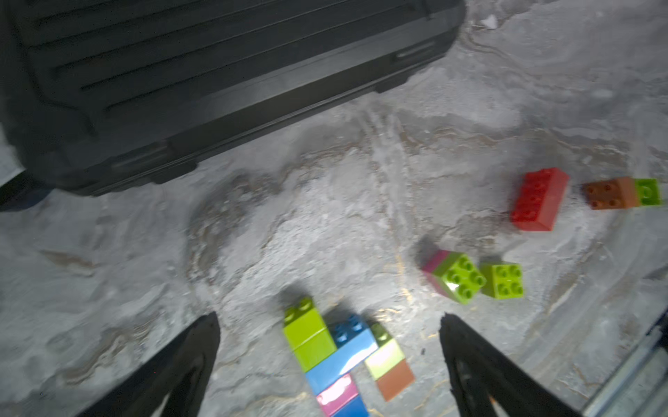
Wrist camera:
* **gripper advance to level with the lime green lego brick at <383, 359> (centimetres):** 5.9
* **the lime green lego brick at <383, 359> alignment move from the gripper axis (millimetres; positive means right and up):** (+48, -123)
